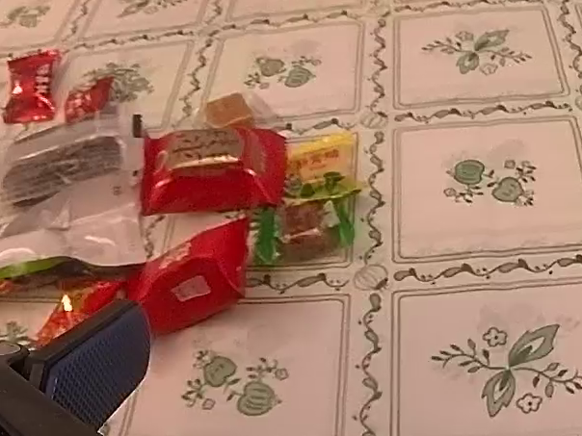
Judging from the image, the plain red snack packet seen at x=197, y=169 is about 6 centimetres long.
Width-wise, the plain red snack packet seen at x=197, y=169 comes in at 4 centimetres.
